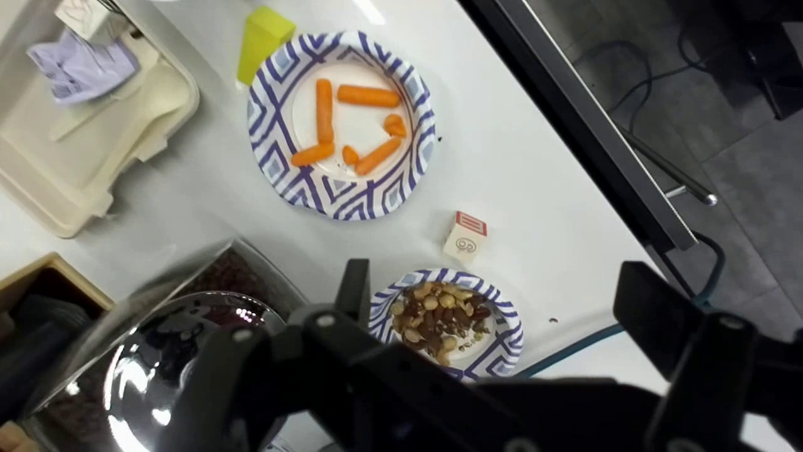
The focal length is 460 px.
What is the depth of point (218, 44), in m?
0.383
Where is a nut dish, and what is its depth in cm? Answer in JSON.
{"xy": [509, 323], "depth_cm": 41.2}
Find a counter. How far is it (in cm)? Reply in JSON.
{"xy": [502, 144], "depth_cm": 38.1}
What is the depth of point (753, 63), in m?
0.979
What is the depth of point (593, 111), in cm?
40.2
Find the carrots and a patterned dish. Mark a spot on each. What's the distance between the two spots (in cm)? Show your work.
Carrots: at (368, 96), depth ≈ 36.7 cm
Patterned dish: at (422, 125), depth ≈ 34.6 cm
Offset in the image plane ≈ 5.0 cm
Depth offset = 36.7 - 34.6 = 2.1 cm
Straight-line distance = √(offset in the image plane² + depth offset²) = √(5.0² + 2.1²) = 5.4 cm
